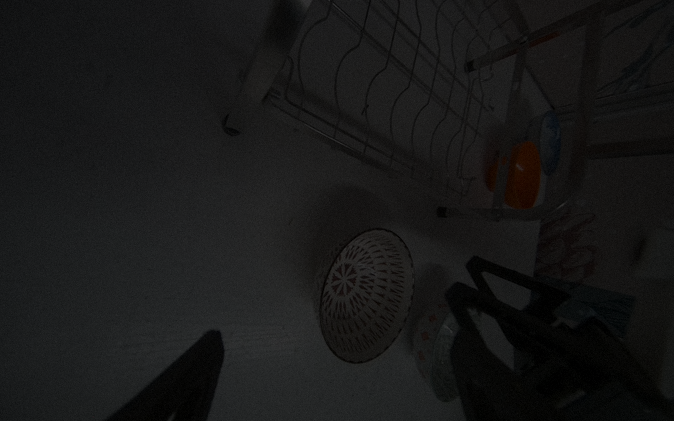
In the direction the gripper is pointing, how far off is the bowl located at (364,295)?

about 133 mm

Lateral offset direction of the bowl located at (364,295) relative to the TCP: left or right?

right

